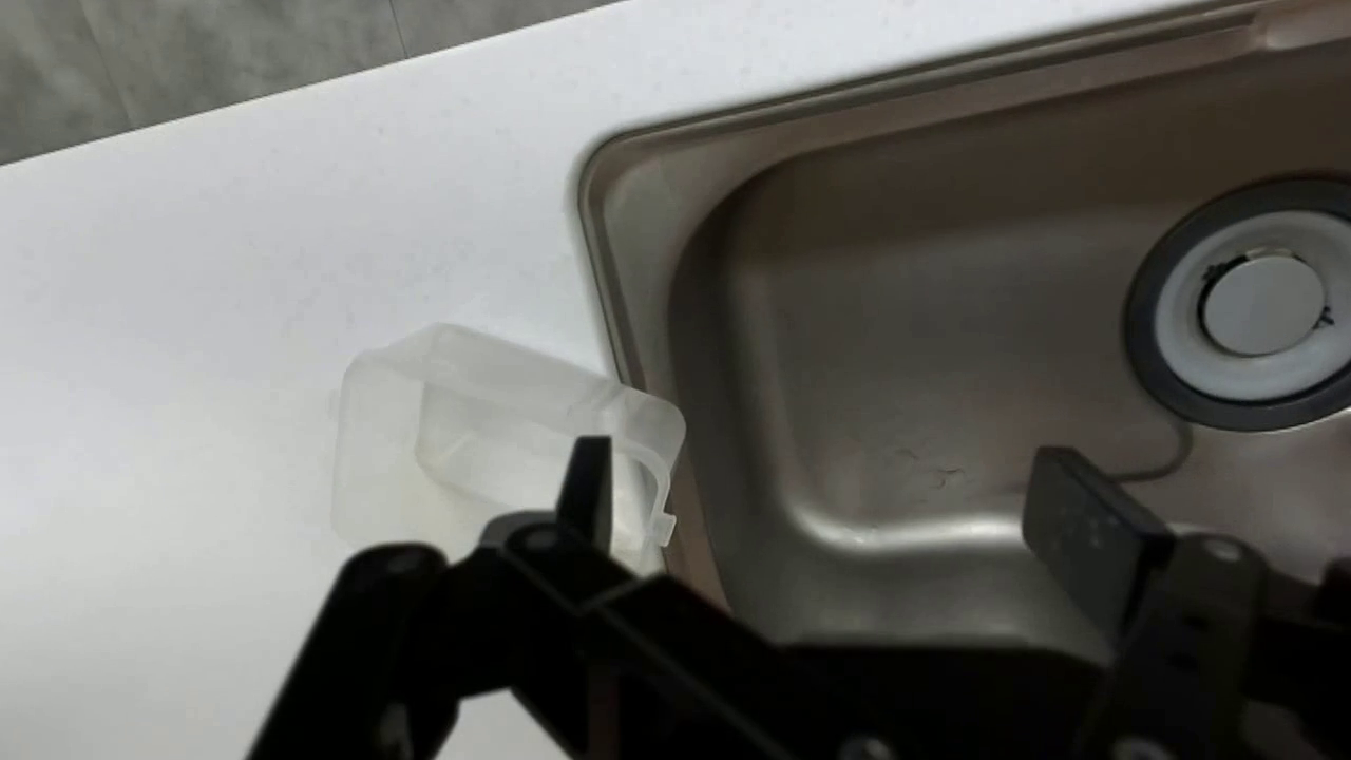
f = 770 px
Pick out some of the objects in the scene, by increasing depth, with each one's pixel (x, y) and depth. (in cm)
clear plastic container: [445, 431]; 48.2 cm
sink drain strainer: [1239, 317]; 56.8 cm
stainless steel sink: [868, 309]; 59.1 cm

